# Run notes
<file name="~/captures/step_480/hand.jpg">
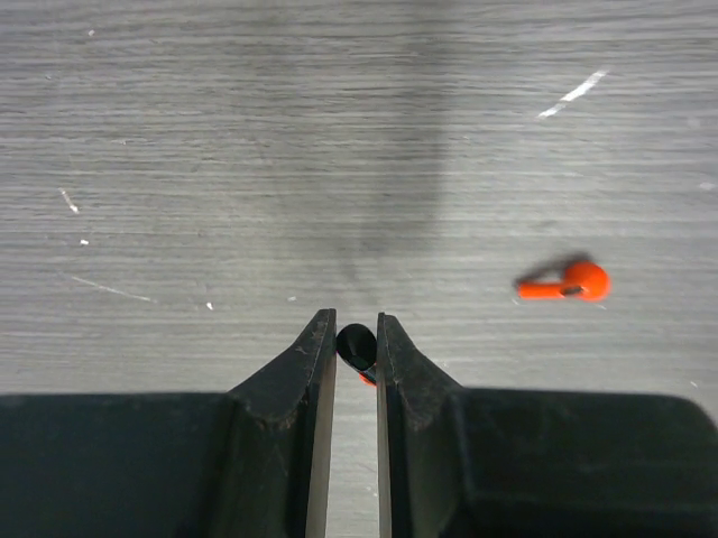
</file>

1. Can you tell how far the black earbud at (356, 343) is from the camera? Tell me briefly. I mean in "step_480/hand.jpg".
Roughly 15.0 cm from the viewpoint.
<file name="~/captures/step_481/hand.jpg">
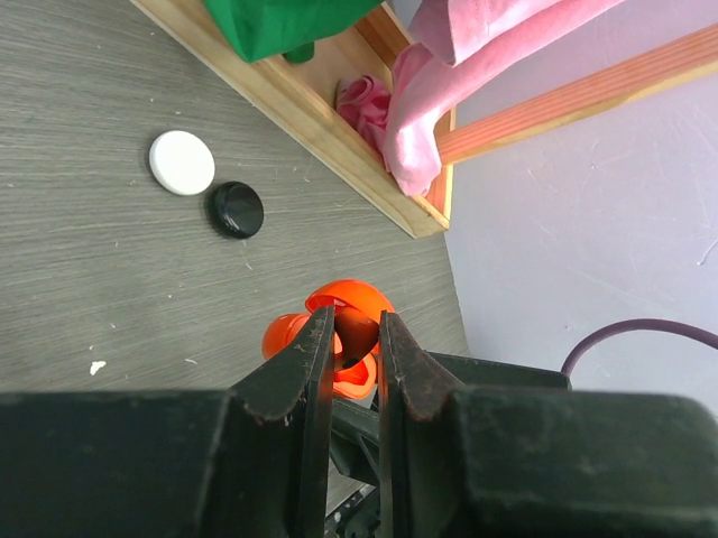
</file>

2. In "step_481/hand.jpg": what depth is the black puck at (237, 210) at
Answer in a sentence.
That's 35.8 cm.
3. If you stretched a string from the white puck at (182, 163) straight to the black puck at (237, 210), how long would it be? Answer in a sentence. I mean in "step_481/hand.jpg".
They're about 5.5 cm apart.
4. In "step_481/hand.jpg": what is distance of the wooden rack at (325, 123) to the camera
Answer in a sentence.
It's 42.5 cm away.
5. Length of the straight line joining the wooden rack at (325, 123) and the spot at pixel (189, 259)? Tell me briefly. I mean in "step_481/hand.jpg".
Close to 18.8 cm.
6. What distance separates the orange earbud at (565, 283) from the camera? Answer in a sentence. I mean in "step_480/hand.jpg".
I'd estimate 16.4 cm.
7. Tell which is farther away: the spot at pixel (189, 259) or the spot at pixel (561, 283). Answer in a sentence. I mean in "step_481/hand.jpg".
The spot at pixel (561, 283) is the more distant one.
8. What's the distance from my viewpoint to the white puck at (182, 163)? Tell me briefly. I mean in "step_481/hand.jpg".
Estimated at 32.9 cm.
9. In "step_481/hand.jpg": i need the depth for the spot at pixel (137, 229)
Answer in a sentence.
I'd say 31.1 cm.
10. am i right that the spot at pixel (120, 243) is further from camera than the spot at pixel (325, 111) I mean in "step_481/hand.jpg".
No.
